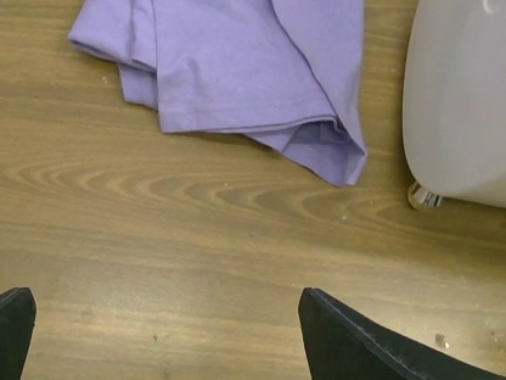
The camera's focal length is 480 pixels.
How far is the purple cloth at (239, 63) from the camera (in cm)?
35.3
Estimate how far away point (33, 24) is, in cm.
37.8
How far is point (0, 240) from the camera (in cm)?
33.5
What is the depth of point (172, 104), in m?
0.348
